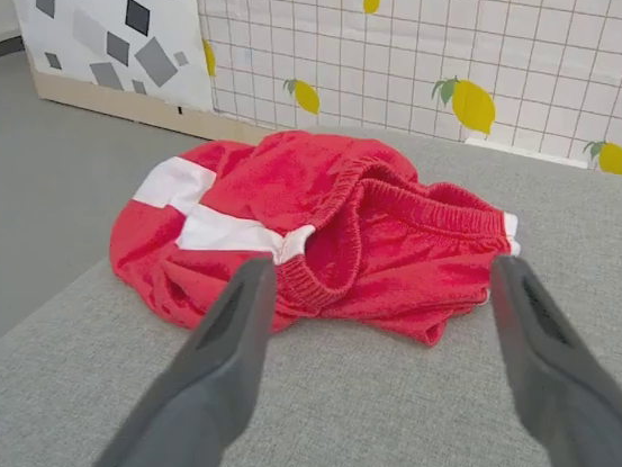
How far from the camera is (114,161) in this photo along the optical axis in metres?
1.262

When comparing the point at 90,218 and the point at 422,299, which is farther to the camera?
the point at 90,218

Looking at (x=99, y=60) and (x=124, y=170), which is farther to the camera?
(x=99, y=60)

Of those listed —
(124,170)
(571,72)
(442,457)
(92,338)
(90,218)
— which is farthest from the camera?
(124,170)

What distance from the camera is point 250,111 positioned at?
4.017 ft

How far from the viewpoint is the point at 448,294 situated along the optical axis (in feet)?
0.960

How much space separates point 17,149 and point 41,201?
10.48 inches

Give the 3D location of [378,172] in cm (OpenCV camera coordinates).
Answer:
(3.9, -3.6, 32.8)

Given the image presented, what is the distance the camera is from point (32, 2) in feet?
4.373

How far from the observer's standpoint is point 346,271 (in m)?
0.295

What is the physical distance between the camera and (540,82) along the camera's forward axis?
2.991ft

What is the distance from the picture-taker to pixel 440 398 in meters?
0.258

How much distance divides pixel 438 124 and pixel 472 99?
81mm

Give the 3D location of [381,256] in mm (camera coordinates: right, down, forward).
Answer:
(39, 12, 310)

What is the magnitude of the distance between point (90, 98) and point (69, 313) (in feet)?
4.025

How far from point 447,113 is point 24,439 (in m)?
0.903

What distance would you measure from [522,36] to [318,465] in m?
0.849

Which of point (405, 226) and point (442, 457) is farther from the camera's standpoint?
point (405, 226)

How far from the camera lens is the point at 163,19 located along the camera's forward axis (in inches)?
47.10

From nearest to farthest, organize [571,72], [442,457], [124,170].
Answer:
[442,457] < [571,72] < [124,170]

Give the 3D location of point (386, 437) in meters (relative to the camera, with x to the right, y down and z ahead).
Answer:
(0.033, 0.090, 0.244)

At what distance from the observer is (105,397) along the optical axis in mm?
277

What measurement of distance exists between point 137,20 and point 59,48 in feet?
0.919
